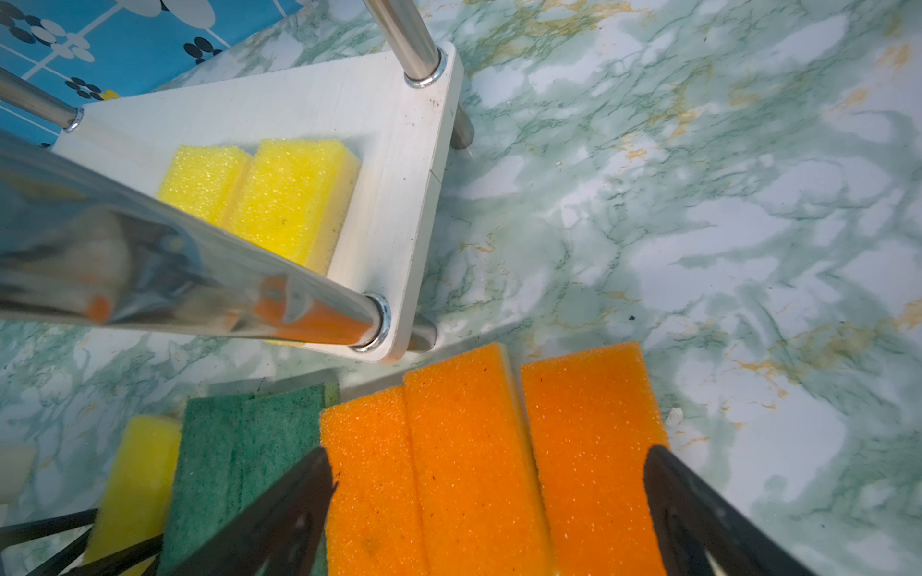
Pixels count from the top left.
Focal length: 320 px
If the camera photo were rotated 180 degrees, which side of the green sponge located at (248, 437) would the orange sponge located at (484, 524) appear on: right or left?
left
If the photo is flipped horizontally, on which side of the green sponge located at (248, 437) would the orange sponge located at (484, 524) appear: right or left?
left
